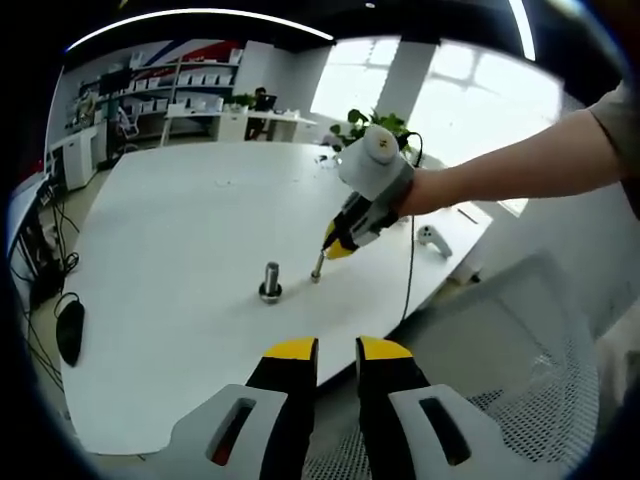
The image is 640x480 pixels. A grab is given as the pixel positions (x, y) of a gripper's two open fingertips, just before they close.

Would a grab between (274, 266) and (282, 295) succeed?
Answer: Yes

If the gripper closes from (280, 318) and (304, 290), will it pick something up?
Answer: No

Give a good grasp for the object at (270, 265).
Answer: [[257, 280], [284, 284]]

